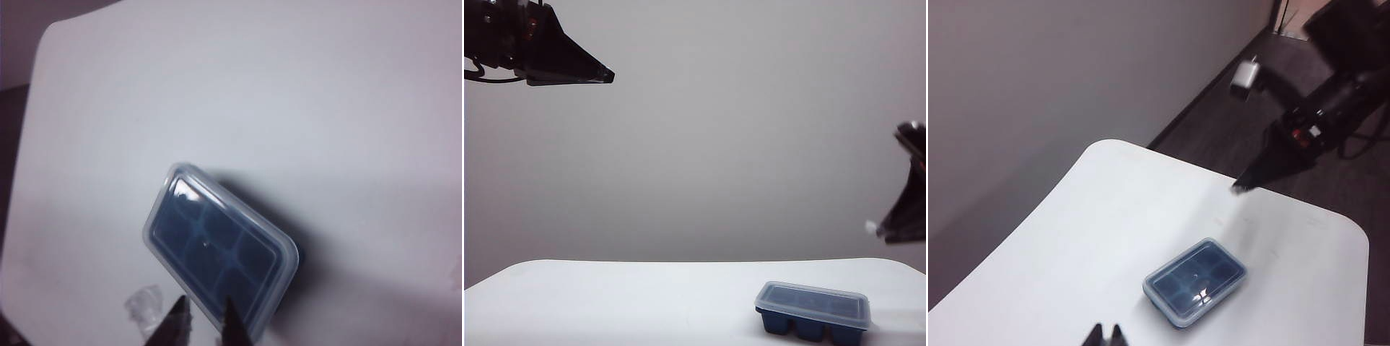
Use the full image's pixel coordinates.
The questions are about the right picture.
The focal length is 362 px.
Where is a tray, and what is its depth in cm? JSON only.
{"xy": [1196, 281], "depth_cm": 40.8}
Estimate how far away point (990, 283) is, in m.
0.435
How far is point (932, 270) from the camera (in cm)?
84.0
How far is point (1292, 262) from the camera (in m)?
0.476
